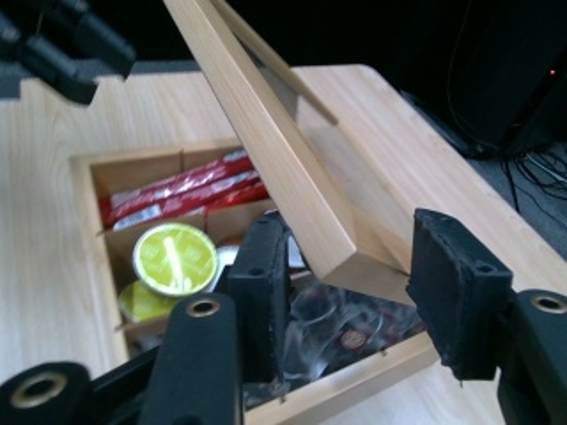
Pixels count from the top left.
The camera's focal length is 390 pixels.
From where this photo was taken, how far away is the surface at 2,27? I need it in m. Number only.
0.23
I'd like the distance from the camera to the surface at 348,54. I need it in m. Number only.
1.65
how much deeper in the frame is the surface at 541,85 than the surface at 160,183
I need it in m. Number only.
1.05
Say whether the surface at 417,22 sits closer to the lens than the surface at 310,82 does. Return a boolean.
False
